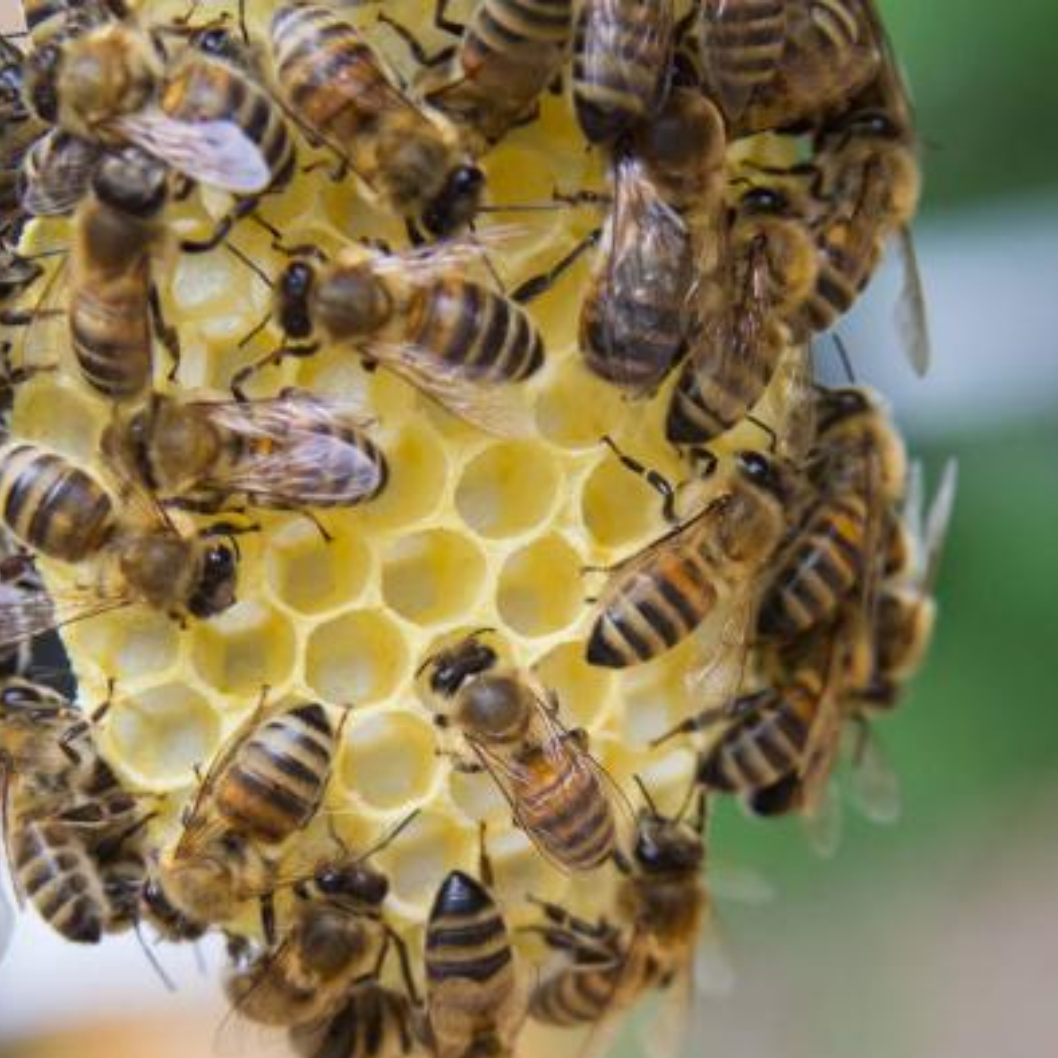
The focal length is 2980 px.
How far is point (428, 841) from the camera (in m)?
0.14
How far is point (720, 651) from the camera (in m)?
0.14
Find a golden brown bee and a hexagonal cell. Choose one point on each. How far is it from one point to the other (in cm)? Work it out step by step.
Golden brown bee: pixel (656, 243), depth ≈ 12.7 cm
Hexagonal cell: pixel (162, 734), depth ≈ 14.0 cm
Offset across the image ≈ 3.1 cm
Depth offset = 14.0 - 12.7 = 1.3 cm
Total distance = √(offset across the image² + depth offset²) = √(3.1² + 1.3²) = 3.4 cm
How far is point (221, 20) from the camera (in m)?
0.13
